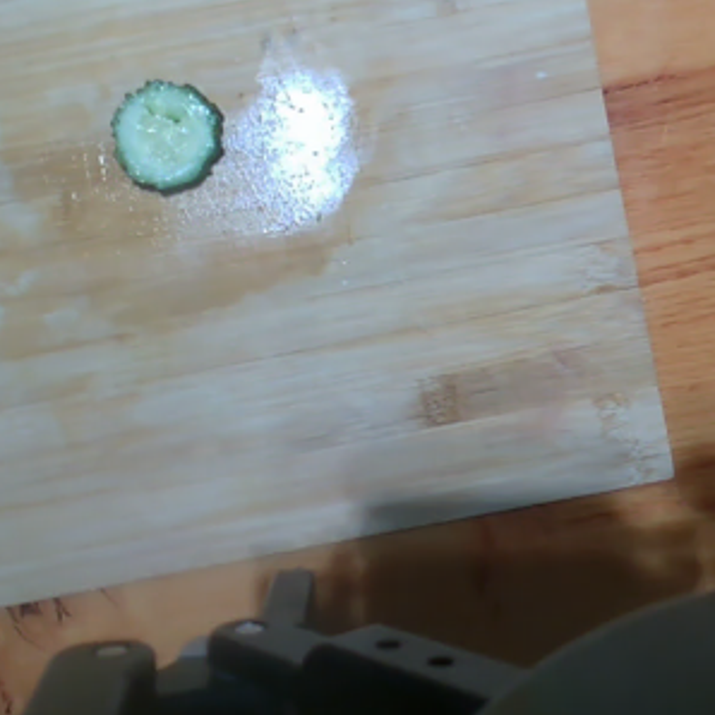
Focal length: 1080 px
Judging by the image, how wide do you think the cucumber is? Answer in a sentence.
I'd estimate 0.039 m.

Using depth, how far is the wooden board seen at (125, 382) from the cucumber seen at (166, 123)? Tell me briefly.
Looks like 0.098 m.

